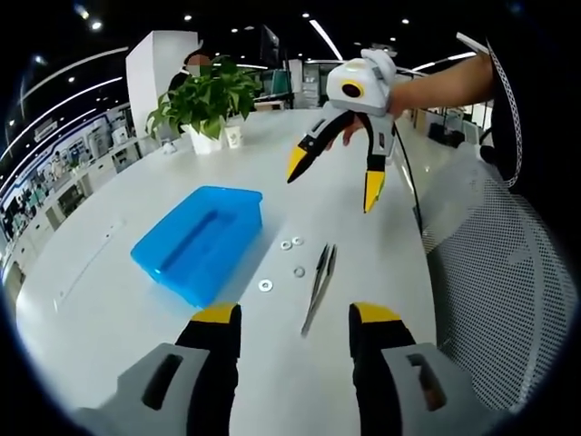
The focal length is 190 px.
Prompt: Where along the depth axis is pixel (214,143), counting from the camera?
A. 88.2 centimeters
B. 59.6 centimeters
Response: B

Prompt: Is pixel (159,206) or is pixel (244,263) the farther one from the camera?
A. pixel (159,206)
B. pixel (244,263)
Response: A

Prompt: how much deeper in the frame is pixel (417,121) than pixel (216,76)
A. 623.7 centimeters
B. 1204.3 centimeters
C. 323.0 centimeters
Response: C

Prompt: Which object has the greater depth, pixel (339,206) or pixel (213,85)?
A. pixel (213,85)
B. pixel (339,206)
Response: A

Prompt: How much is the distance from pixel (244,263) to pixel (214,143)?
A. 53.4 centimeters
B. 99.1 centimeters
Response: A

